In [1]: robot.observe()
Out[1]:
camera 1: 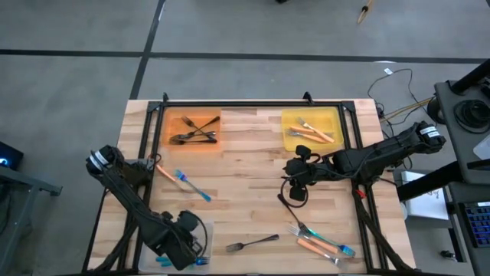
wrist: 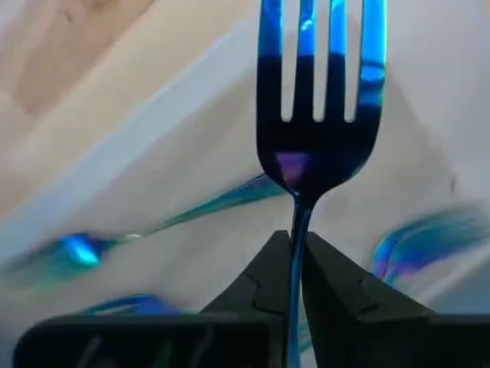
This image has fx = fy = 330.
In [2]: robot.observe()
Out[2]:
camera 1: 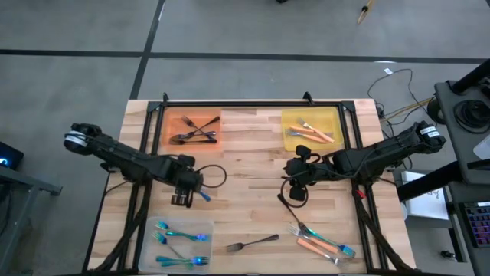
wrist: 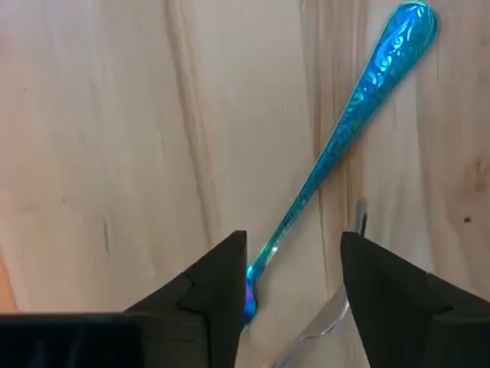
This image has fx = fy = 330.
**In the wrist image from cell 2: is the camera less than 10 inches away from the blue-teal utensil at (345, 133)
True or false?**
True.

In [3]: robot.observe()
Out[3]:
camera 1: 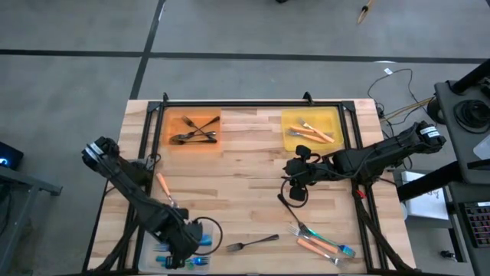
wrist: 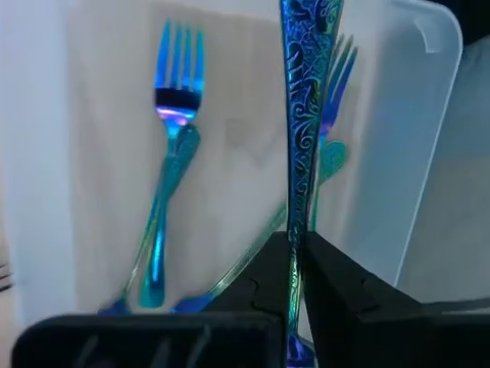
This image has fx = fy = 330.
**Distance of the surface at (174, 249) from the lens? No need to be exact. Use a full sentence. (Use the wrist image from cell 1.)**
The distance between the lens and the surface at (174, 249) is 8 inches.

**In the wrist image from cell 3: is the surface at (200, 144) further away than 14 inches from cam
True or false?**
False.

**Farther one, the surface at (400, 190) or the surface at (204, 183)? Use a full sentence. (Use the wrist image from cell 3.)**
From the camera's viewpoint, the farther of the surface at (400, 190) and the surface at (204, 183) is the surface at (400, 190).

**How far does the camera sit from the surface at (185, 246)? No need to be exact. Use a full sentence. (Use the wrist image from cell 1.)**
The camera is separated from the surface at (185, 246) by 8 inches.

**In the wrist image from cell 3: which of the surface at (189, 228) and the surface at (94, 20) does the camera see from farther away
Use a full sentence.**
Comparing the surface at (94, 20) and the surface at (189, 228), the more distant object is the surface at (189, 228).

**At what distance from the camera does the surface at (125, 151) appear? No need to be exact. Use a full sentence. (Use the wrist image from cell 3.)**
The camera sees the surface at (125, 151) at a depth of 8 inches.

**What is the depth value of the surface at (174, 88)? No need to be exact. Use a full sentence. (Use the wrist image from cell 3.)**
The range from the camera to the surface at (174, 88) is 8 inches.

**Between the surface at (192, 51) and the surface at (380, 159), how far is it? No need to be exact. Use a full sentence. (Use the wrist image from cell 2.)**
As the crow flies, the surface at (380, 159) to the surface at (192, 51) is 4 inches.

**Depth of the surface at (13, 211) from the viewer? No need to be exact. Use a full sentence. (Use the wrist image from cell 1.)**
The surface at (13, 211) has a depth from the camera of 8 inches.

